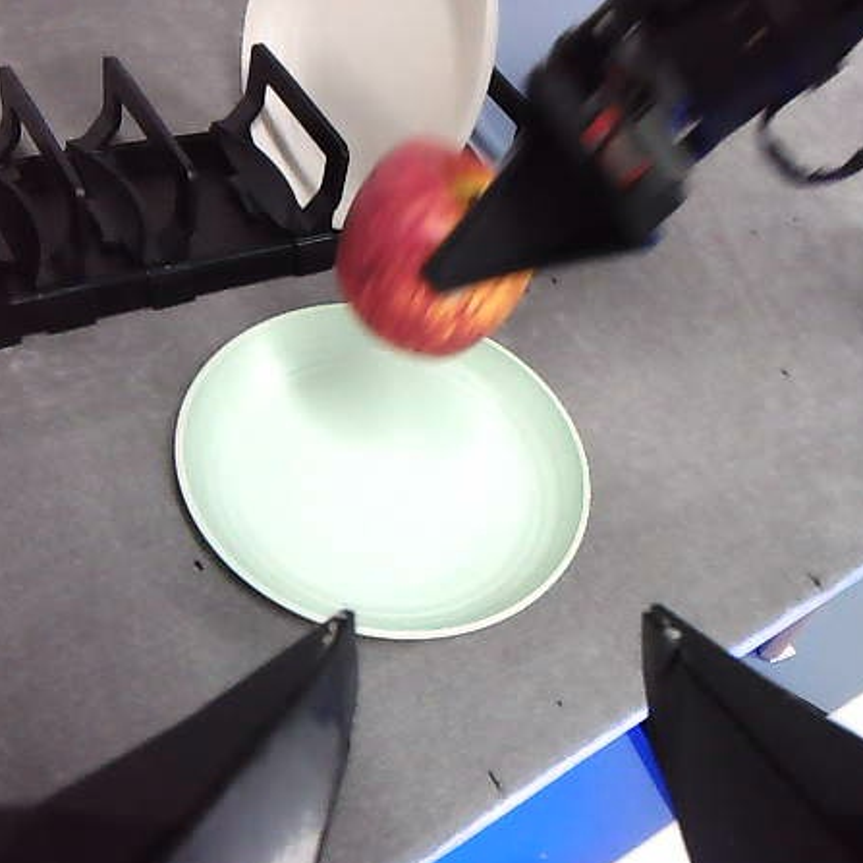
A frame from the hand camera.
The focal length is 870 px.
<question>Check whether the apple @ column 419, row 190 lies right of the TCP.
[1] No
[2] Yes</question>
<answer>1</answer>
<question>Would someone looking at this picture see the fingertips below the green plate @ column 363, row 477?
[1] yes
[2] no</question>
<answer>1</answer>
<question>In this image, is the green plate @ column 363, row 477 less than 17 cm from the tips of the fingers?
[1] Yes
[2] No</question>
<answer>2</answer>
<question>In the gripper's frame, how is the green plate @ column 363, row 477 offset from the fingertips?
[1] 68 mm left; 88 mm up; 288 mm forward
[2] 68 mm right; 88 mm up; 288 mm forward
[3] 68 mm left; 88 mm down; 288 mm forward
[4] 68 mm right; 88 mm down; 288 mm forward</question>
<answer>3</answer>
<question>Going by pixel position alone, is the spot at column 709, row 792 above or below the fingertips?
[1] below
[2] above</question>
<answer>1</answer>
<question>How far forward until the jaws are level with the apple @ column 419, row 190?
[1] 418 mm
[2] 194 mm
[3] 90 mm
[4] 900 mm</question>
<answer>2</answer>
